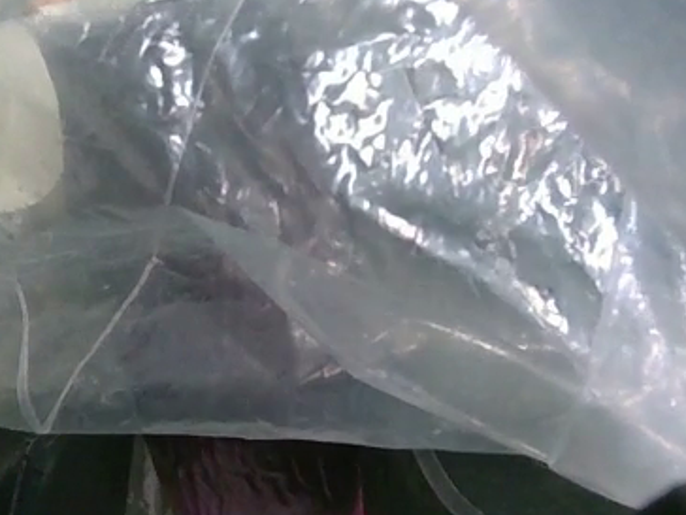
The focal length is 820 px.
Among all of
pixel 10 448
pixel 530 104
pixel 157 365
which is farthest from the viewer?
pixel 530 104

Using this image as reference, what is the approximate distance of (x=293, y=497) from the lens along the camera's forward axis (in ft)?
0.42

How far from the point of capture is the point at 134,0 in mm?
130

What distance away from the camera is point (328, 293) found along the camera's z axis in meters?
0.13

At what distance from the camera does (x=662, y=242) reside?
5.94 inches

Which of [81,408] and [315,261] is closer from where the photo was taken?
[81,408]

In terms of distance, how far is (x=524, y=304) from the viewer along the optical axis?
0.14 metres

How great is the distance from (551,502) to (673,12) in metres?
0.11

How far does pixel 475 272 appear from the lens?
0.14 meters

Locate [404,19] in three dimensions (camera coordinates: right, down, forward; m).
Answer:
(0.010, -0.041, 0.141)

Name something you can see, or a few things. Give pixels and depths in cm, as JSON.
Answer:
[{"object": "bag", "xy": [370, 123], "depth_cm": 13.6}]

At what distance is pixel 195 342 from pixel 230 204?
23 mm

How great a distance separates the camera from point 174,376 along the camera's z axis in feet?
0.40

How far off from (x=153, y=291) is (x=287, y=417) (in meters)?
0.03

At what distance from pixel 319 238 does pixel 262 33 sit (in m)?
0.04

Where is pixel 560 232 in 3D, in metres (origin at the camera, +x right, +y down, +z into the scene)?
(0.037, -0.004, 0.144)

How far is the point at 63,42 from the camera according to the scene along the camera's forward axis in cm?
12.6
